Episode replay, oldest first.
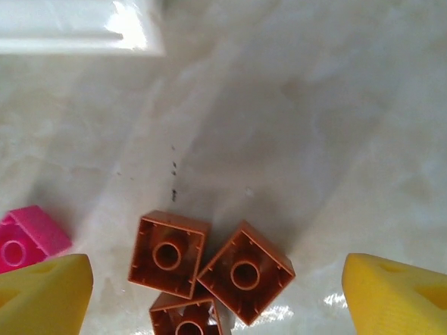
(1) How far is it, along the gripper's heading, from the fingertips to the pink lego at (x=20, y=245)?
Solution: 4.7 centimeters.
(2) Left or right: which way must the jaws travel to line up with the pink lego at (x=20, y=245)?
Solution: Left.
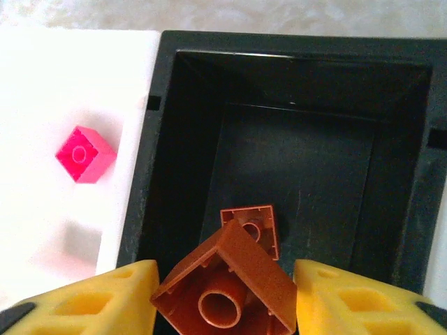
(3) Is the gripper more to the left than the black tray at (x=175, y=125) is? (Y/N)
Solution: N.
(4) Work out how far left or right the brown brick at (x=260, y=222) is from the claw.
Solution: 2.1 centimeters right.
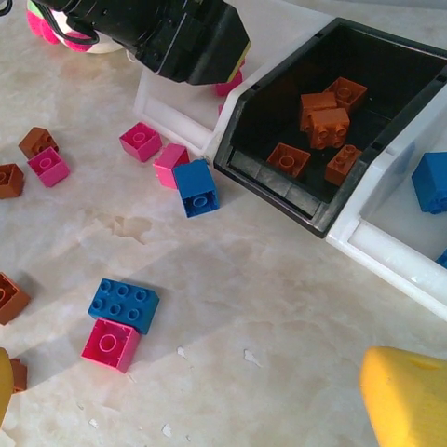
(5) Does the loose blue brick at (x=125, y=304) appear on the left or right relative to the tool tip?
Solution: Left.
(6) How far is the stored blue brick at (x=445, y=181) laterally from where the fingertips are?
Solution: 20.3 centimeters right.
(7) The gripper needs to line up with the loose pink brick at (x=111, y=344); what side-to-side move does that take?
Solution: 5.6 centimeters left.
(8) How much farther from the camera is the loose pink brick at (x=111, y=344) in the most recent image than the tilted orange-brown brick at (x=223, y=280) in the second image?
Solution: 19.5 centimeters.
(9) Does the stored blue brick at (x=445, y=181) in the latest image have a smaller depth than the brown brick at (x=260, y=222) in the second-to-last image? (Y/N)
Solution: N.
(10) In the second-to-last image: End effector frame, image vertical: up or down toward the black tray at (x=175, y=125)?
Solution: Up.
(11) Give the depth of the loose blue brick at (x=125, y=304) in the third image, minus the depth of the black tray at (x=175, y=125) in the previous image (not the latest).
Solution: 15.6 centimeters.
